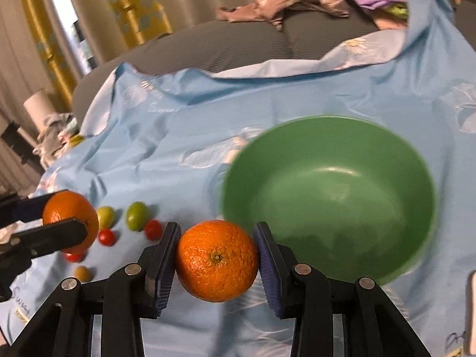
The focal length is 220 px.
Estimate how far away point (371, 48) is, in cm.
36.7
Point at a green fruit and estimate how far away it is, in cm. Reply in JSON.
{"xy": [137, 213], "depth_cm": 29.4}
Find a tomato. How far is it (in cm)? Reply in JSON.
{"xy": [107, 238], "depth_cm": 28.6}
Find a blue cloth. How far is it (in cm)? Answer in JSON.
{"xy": [171, 137], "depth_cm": 46.4}
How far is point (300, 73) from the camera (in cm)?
47.4
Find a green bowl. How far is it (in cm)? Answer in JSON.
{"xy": [341, 190], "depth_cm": 24.0}
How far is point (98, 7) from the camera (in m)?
0.752
